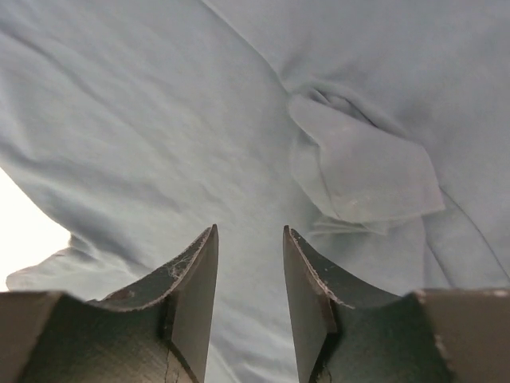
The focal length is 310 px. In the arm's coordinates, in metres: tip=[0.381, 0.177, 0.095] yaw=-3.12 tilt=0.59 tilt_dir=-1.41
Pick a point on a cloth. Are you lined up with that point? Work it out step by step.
Cloth: pixel (160, 120)
Where the gripper would land: (260, 188)
Offset right in the picture: about -0.073 m
Offset up in the picture: about 0.049 m
Picture right, in the arm's axes = (cos(yaw), sin(yaw)) = (cos(-3.12), sin(-3.12)) = (-1.000, -0.022)
Picture up, in the arm's axes = (-sin(yaw), cos(yaw)) = (0.022, -1.000)
Move = offset right * picture right + offset up * picture up = -0.073 * (-1.000, -0.022) + 0.049 * (0.022, -1.000) = (0.074, -0.047) m
New position = tip + move = (0.381, 0.177) + (0.074, -0.047) = (0.455, 0.130) m
Length of the move = sqrt(0.074^2 + (-0.047)^2) = 0.088 m
Lined up (within 0.02 m)? 0.088 >= 0.02, so no
